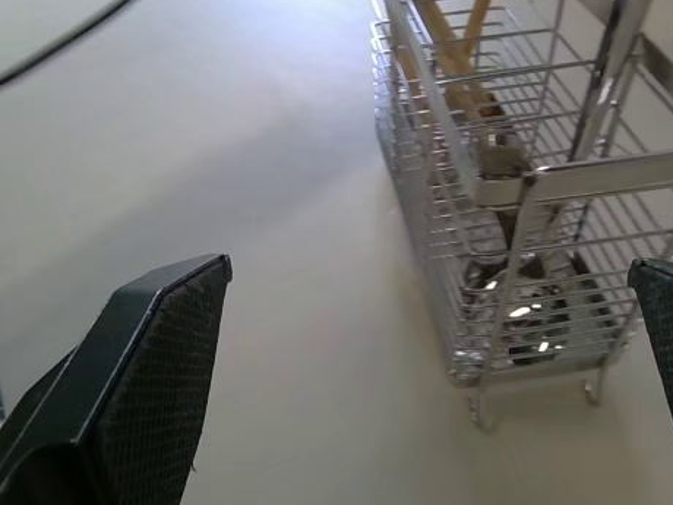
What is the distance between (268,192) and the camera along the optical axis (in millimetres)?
375

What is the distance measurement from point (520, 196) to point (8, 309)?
0.983ft

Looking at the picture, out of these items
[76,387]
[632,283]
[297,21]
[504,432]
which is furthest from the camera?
[297,21]

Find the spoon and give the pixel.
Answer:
[613,46]

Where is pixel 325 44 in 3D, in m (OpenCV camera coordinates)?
(-0.009, -0.175, 0.483)

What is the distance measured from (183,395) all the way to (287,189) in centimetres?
30.2

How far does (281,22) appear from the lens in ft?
1.678

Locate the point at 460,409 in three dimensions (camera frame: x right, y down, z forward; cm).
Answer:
(5.7, 7.2, 26.6)

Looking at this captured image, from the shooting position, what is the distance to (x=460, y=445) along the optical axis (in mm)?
255

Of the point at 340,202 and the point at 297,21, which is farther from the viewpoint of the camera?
the point at 297,21

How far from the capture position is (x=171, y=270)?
0.088 m

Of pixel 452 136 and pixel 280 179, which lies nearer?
pixel 452 136

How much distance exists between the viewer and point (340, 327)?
0.989ft

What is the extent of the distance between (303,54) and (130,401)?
1.474ft

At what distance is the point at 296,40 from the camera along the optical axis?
1.612 ft

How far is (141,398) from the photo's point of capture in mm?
67

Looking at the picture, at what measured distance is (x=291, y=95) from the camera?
44.1 centimetres

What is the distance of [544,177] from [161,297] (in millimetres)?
120
